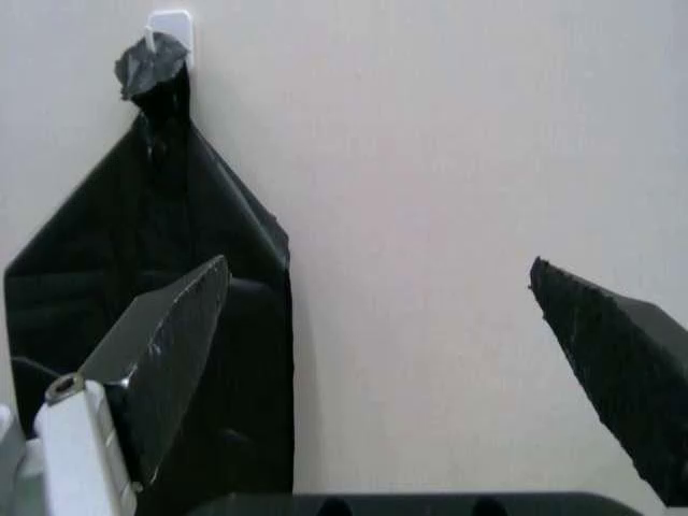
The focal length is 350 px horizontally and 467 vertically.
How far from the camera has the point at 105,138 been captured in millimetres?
385

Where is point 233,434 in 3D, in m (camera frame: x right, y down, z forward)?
(-0.103, 0.128, 0.342)

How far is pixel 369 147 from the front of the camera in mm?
343

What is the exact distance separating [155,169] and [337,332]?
22.3 centimetres

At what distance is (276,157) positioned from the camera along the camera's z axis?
1.173ft

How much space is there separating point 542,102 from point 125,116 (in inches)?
16.79

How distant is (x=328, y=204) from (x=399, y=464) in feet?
0.69

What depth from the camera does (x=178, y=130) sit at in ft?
1.13

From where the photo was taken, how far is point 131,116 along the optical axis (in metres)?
0.38

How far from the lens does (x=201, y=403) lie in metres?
0.36

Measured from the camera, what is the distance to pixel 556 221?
32.0 cm

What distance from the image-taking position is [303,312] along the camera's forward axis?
363 millimetres

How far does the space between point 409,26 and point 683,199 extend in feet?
0.89

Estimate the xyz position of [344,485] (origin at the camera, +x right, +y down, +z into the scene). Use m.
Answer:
(0.006, 0.177, 0.366)

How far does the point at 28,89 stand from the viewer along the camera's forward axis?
0.40 metres

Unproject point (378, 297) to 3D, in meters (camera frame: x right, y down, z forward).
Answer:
(0.040, 0.027, 0.348)

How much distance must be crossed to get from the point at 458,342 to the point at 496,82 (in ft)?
0.61

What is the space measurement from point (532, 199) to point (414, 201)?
0.11m
